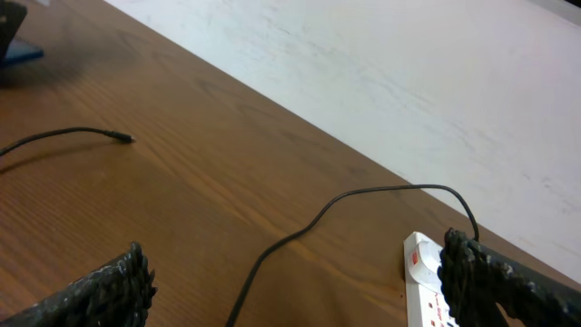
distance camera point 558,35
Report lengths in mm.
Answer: The depth is 451 millimetres.
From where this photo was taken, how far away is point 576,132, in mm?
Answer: The depth is 493 millimetres.
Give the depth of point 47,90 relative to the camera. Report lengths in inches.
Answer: About 14.3 inches from the camera.
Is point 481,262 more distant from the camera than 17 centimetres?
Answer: no
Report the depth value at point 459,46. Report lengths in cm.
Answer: It's roughly 49.7 centimetres from the lens.
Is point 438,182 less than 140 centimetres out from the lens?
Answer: yes
